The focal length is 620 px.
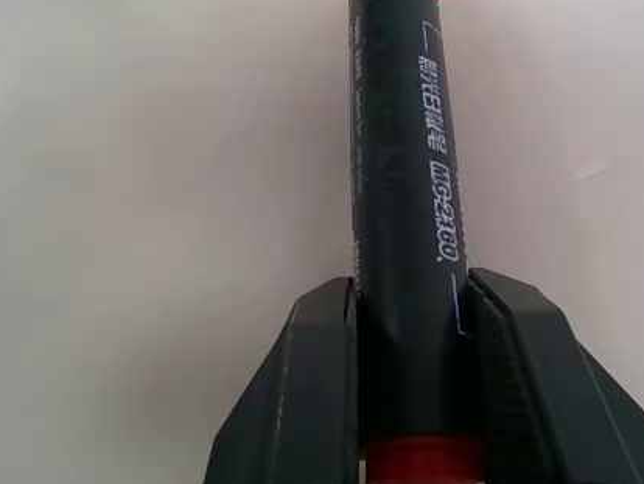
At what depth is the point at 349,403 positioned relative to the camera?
0.063 metres

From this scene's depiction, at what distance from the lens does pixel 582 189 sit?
0.440ft

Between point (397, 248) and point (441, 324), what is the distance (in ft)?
0.044

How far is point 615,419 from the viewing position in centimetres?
6.0

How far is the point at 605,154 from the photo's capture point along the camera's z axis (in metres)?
0.139

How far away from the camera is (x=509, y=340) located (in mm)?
70

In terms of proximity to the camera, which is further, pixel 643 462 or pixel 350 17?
pixel 350 17

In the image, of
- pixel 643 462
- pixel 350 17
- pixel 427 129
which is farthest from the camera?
pixel 350 17

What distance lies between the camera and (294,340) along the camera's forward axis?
0.072 m

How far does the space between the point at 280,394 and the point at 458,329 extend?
0.030m

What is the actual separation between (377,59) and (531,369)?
0.064 meters

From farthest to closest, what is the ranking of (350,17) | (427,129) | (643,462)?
1. (350,17)
2. (427,129)
3. (643,462)

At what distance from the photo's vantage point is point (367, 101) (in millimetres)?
105

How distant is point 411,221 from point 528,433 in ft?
0.124

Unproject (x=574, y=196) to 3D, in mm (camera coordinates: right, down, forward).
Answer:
(56, -10, 133)

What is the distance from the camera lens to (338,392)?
2.50 inches

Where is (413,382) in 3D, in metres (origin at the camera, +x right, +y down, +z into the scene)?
(0.012, 0.018, 0.078)

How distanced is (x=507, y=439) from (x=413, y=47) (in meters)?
0.070

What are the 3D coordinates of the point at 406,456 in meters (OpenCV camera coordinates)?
(0.011, 0.027, 0.076)

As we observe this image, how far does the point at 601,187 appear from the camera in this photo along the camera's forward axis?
13.5cm
